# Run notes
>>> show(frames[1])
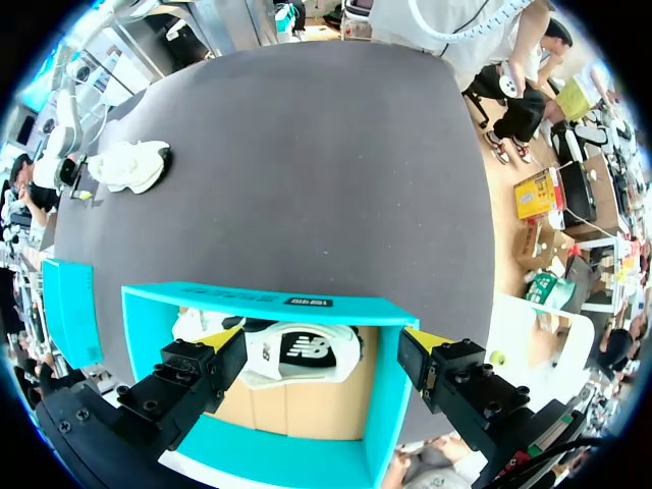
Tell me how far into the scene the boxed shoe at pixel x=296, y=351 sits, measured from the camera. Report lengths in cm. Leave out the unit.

27.0

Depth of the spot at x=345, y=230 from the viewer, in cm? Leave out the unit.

33.2

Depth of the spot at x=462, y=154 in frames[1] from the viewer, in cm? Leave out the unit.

33.8

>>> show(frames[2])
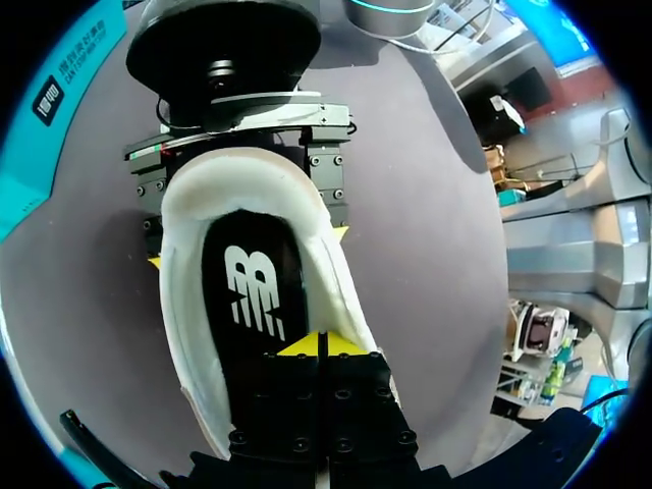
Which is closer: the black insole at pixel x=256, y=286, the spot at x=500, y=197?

black insole at pixel x=256, y=286

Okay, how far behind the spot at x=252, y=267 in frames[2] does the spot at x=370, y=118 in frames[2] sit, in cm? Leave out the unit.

8.1

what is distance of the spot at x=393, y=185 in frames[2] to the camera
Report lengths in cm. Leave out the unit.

20.2

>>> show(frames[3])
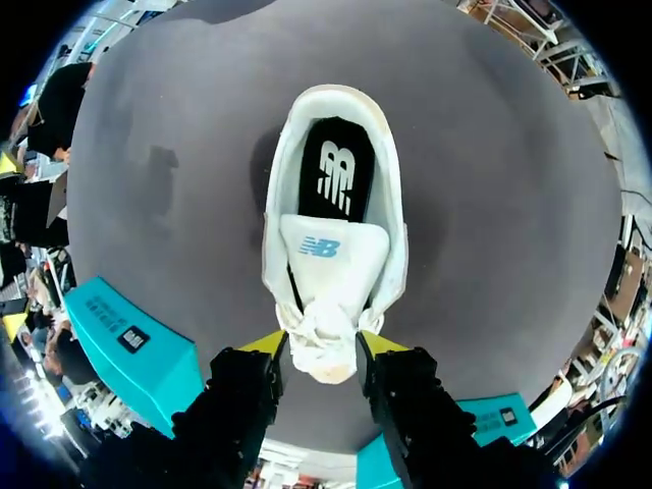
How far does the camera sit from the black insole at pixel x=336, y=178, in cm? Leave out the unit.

16.8

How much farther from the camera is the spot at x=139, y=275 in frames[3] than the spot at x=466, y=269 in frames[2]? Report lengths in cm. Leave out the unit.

5.0

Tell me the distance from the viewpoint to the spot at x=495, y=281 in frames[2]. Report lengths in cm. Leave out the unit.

26.1

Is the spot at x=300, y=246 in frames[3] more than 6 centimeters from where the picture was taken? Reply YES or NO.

YES.

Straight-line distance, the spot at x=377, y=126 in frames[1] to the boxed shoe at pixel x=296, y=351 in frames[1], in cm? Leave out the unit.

40.0

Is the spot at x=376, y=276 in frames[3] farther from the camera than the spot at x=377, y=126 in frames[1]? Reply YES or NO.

NO.

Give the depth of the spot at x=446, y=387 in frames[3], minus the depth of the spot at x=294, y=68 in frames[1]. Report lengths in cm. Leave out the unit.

-8.9

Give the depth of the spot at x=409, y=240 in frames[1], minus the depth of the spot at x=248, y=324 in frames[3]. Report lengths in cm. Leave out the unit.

5.5

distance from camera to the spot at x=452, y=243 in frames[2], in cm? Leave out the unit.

22.5

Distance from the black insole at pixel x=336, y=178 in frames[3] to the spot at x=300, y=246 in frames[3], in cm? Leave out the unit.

6.9

